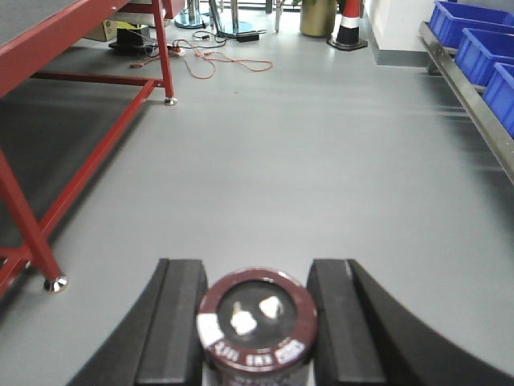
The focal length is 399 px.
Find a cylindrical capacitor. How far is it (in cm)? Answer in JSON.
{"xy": [257, 323], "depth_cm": 10.7}
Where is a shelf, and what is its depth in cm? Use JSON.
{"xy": [474, 105], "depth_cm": 174.0}
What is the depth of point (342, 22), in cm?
309.5
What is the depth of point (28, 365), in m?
1.16
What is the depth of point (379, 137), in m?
2.11
